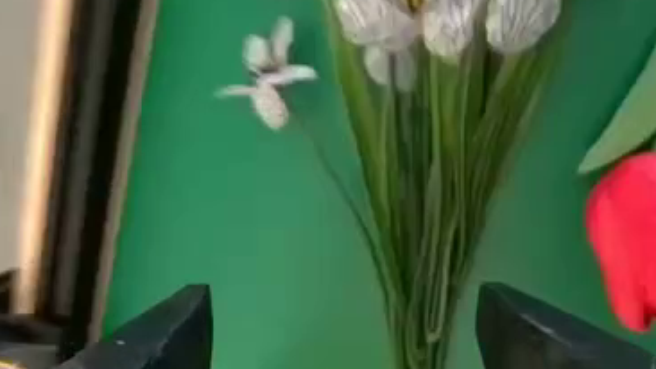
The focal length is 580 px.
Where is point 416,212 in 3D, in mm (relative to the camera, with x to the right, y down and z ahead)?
(28, 9, 190)

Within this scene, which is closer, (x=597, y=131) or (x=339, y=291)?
(x=597, y=131)

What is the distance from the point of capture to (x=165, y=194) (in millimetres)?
237

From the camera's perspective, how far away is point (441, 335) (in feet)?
0.673

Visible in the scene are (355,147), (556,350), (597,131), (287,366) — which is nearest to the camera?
(556,350)

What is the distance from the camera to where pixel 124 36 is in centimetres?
22.1

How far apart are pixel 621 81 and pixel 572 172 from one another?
0.030 metres

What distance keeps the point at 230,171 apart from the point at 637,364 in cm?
17.2

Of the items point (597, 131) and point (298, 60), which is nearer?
point (597, 131)

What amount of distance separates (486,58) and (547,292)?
83 millimetres

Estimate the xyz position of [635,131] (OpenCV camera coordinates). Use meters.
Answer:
(0.084, -0.014, 0.164)

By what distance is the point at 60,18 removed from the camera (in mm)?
217

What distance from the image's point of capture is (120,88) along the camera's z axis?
9.00 inches

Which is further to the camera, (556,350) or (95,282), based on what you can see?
(95,282)

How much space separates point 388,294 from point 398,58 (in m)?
0.084

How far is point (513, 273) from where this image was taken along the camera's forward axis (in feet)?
0.651

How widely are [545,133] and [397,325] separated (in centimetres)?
8.2

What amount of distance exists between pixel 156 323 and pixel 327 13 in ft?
0.462

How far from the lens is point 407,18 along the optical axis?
0.159 metres

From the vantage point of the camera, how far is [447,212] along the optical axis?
18.7 cm

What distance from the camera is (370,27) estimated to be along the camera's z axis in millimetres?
164

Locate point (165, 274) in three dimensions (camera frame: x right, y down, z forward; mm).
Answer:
(-70, 39, 245)

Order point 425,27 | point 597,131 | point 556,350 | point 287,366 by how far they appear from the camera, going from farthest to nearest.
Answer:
point 287,366 > point 597,131 > point 425,27 > point 556,350
